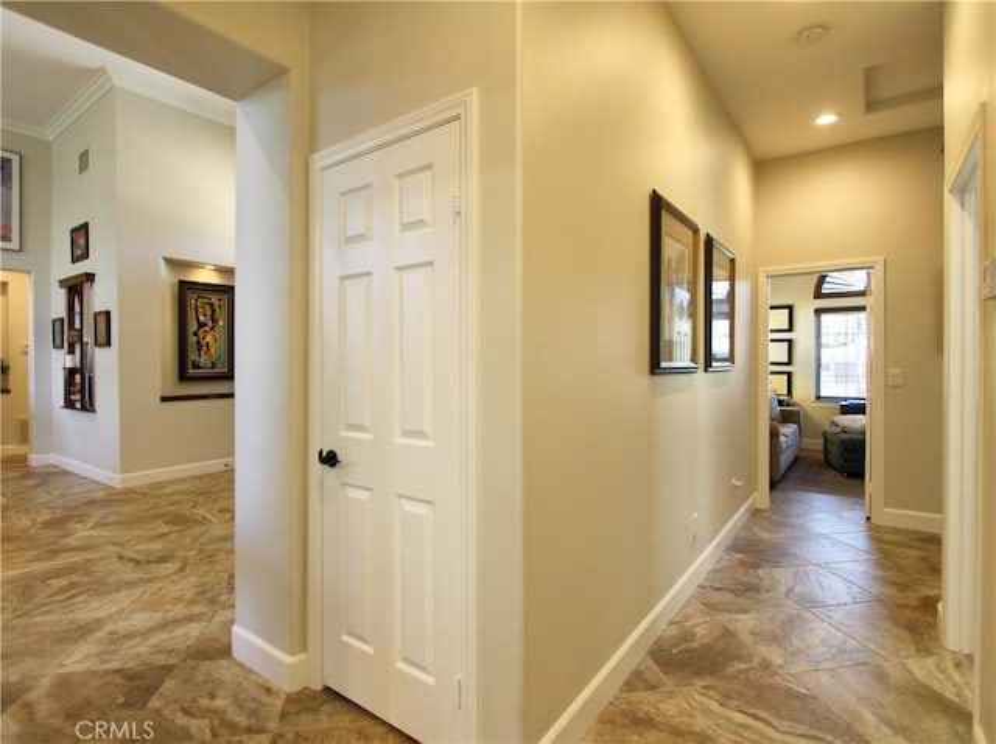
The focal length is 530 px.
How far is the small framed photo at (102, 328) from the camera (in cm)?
509.8
